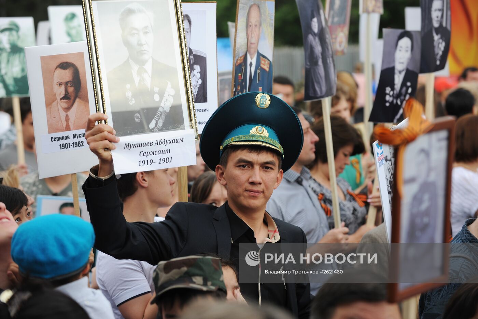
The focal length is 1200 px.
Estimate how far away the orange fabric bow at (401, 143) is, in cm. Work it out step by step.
Opposite edges: (413, 98), (400, 196)
Physical size ~ 27.7 cm
Size in the image = sqrt((413 - 400)**2 + (196 - 98)**2) = 99 px
Distance from the camera = focal length * physical size / size in the image = 1200 * 27.7 / 99 = 335.8 cm
